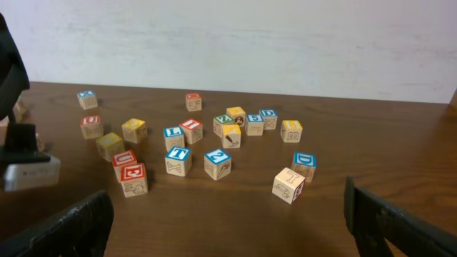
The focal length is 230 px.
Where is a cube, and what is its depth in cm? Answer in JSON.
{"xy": [178, 158], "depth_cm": 33.2}
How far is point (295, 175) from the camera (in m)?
0.307
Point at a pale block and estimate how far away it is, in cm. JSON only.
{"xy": [290, 127], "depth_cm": 41.8}
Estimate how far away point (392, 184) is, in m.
0.346
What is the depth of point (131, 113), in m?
0.503
